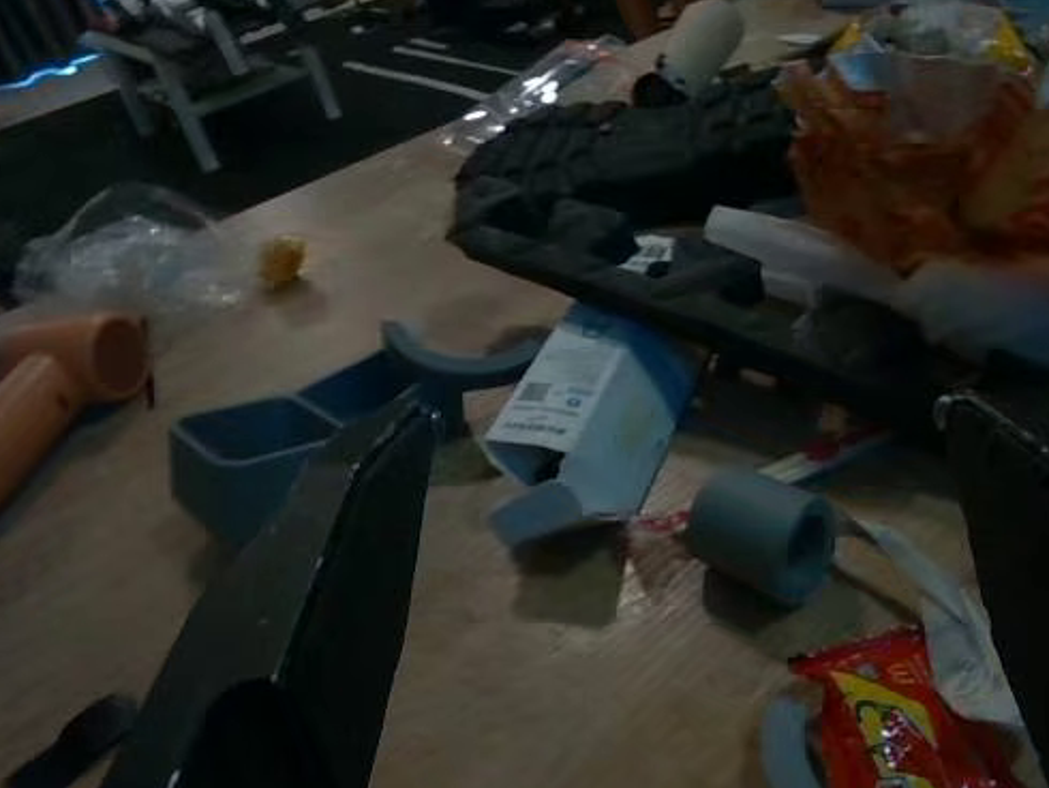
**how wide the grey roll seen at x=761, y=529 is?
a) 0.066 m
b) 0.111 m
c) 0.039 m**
c)

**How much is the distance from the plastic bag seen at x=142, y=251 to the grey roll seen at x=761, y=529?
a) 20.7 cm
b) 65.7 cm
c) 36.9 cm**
c)

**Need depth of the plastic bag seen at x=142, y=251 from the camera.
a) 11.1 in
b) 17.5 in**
b)

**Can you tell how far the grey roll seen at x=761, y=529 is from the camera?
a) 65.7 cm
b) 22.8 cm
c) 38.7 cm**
b)

